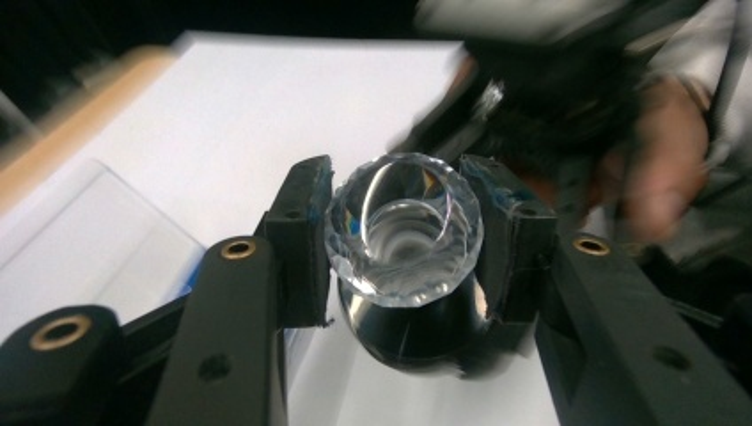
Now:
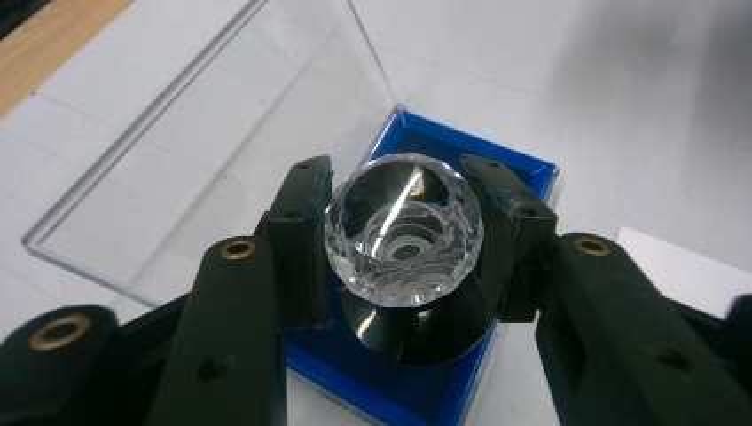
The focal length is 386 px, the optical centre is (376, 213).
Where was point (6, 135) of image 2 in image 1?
out of view
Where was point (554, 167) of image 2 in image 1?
hidden
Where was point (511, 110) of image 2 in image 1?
hidden
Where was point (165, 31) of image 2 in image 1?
[39, 217]
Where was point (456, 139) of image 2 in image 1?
hidden
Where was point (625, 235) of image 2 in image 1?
hidden
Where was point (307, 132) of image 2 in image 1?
[145, 278]
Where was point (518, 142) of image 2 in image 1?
hidden
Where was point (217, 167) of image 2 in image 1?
hidden
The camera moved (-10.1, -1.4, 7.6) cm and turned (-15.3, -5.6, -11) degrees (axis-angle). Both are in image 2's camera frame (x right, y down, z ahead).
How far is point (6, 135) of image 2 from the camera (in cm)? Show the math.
Match in image 1: out of view, so can't triangulate
Depth ≈ 22.9 cm
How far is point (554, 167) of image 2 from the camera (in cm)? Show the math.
Match in image 1: hidden, so can't triangulate
Depth ≈ 17.9 cm
